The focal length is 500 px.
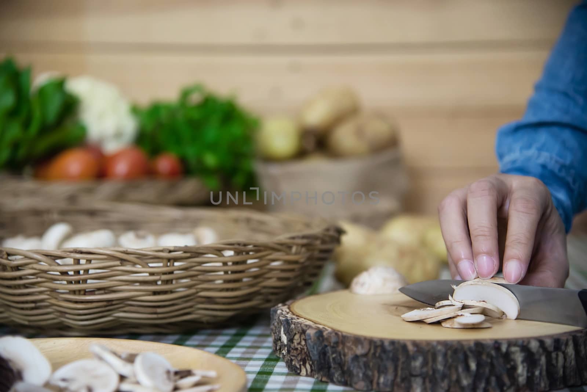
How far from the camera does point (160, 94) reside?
184 centimetres

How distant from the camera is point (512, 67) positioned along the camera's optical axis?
1747 millimetres

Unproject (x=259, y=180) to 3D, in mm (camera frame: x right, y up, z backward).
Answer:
(-104, 49, -1552)

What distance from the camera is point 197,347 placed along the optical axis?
2.15 ft

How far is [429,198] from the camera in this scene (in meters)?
1.80

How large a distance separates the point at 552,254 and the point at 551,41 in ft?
4.30

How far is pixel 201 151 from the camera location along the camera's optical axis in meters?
1.42

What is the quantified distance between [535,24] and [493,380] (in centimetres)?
160

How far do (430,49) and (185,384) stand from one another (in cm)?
160

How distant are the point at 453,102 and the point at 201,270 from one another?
141 cm

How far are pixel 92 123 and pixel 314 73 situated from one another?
31.3 inches

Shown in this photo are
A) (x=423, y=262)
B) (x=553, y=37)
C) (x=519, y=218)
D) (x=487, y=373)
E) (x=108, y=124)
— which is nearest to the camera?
(x=487, y=373)

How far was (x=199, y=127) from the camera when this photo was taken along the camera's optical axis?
146cm

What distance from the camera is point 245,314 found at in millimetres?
725

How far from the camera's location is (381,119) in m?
1.57

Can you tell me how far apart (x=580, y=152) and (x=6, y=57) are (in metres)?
1.36

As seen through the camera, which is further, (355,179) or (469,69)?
(469,69)

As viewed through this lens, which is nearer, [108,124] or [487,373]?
[487,373]

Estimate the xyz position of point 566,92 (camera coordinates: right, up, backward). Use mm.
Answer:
(462, 175, -848)

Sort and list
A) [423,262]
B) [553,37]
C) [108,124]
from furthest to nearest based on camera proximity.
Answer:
[553,37], [108,124], [423,262]

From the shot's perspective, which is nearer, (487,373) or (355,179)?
(487,373)

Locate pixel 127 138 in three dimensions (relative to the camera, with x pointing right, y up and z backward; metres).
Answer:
(-0.49, 0.17, -1.48)

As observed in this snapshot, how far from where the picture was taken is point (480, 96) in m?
1.77
